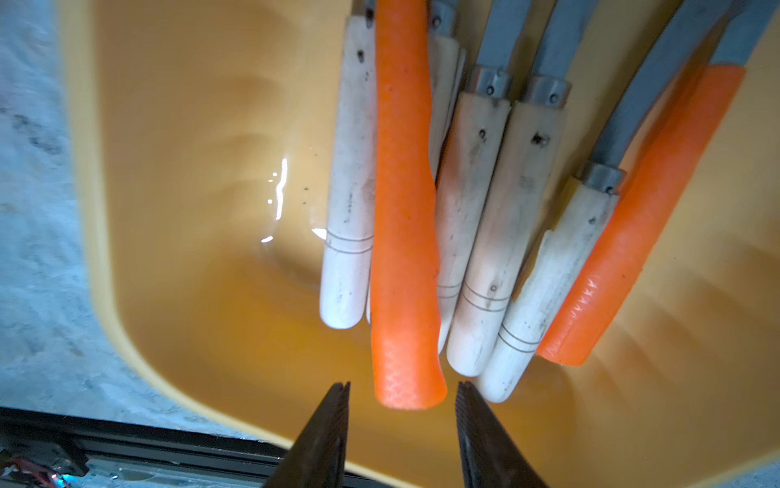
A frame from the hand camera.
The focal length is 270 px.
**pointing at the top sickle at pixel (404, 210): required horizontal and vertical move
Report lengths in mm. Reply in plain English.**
To line the gripper up with the top sickle at pixel (404, 210), it should move 2 millimeters right and 53 millimeters up.

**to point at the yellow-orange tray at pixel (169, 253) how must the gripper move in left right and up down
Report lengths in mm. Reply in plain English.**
Lining the jaws up with the yellow-orange tray at pixel (169, 253) requires a translation of 84 millimeters left and 40 millimeters up.

